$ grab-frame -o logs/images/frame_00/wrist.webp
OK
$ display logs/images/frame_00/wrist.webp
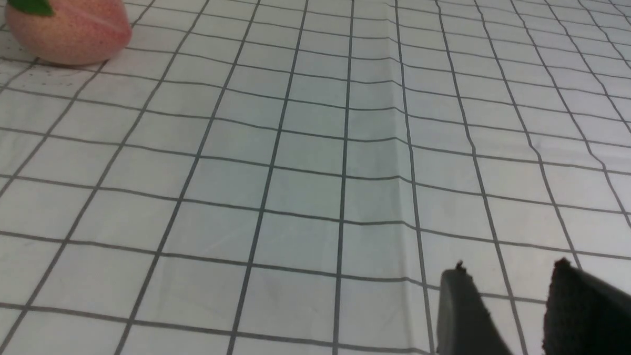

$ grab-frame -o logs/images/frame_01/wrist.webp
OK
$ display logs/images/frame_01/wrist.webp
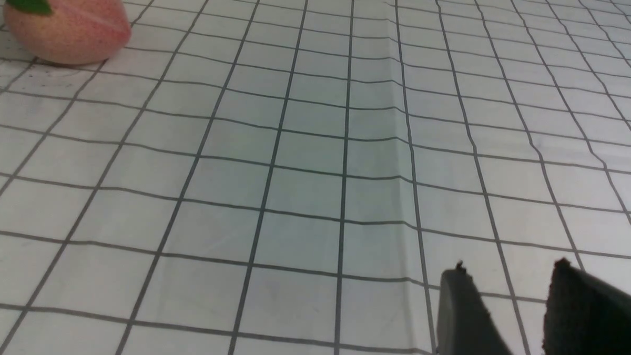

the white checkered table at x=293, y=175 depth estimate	0.31 m
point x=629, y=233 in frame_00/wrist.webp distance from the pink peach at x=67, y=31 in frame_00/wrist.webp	0.39 m
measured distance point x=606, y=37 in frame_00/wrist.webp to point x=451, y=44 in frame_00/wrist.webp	0.19 m
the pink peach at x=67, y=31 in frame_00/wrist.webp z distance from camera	0.33 m
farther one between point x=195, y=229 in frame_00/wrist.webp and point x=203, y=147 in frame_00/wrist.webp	point x=203, y=147 in frame_00/wrist.webp
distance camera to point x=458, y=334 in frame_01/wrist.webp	0.08 m
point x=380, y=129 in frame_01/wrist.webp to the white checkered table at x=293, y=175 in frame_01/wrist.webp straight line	0.08 m
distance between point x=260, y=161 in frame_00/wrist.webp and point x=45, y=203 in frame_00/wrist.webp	0.13 m
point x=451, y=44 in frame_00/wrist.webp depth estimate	0.47 m
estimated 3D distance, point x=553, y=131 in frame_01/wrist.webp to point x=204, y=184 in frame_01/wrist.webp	0.27 m
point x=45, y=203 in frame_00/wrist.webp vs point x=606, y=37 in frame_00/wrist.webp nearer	point x=45, y=203 in frame_00/wrist.webp
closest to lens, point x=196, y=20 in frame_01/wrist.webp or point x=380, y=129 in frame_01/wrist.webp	point x=380, y=129 in frame_01/wrist.webp
